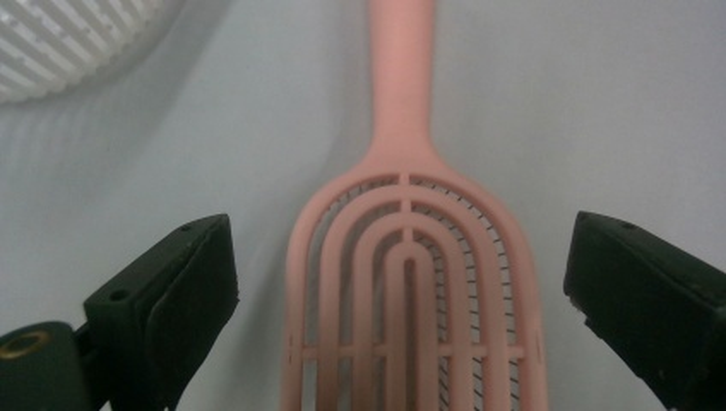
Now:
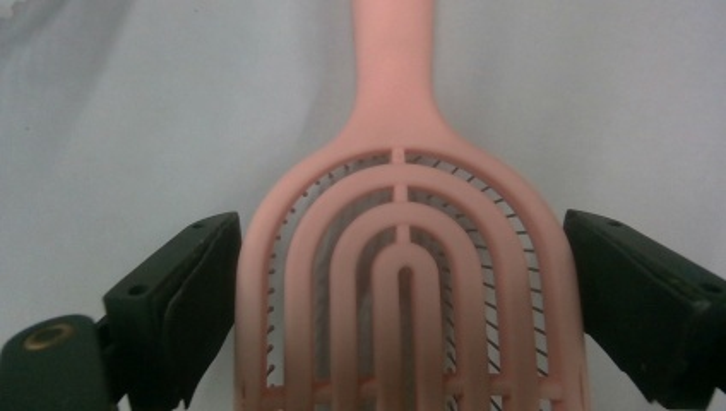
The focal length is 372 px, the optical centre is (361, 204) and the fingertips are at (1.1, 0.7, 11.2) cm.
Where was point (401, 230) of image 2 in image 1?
[406, 232]
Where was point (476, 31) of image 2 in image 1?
[463, 92]
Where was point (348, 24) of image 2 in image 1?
[364, 83]
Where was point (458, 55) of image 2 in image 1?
[448, 109]
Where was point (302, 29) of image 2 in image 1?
[329, 85]
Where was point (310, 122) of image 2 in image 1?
[332, 155]
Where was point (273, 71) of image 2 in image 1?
[305, 114]
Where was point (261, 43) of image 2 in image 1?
[297, 93]
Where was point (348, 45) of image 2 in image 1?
[364, 99]
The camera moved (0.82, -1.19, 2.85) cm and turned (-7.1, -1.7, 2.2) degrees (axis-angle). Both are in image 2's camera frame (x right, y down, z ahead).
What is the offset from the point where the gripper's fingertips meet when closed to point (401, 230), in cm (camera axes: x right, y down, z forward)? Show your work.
Match in image 1: (406, 232)
Lens distortion: small
Without the rotation = (406, 232) rotated by (7.1, 1.7, -2.2) degrees = (417, 184)
Shift in y = 184 − 230 = -46 px
Pixels from centre = 184 − 204 = -20 px
Depth = (focal length × move down − pixels from centre × move ahead) / shift = (372 × (-1.19) − (-20) × 2.85) / (-46) = (-442.68 − (-57)) / (-46) = -385.68 / (-46) = 8.4 cm
Right of the camera = (x − centre x) × depth / focal length = (401 − 361) × 8.4 / 372 = 0.9 cm
Down from the camera = (y − centre y) × depth / focal length = (230 − 204) × 8.4 / 372 = 0.6 cm
Offset = (right, down, depth) − fingertips = (0.9, 0.6, 8.4) − (1.1, 0.7, 11.2) = (-0.2, -0.1, -2.8) cm
Between the fingers? maybe
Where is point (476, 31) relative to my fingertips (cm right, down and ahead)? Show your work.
Match in image 1: (463, 92)
Lens distortion: small
Without the rotation = (463, 92) rotated by (7.1, 1.7, -2.2) degrees = (475, 34)
Shift in y = 34 − 31 = 3 px, too small to triangulate
Estimated depth ≈ 12.4 cm
Right of the camera = (x − centre x) × depth / focal length = (476 − 361) × 12.4 / 372 = 3.8 cm
Down from the camera = (y − centre y) × depth / focal length = (31 − 204) × 12.4 / 372 = -5.8 cm
Offset = (right, down, depth) − fingertips = (3.8, -5.8, 12.4) − (1.1, 0.7, 11.2) = (2.7, -6.5, 1.2) cm
Between the fingers? no
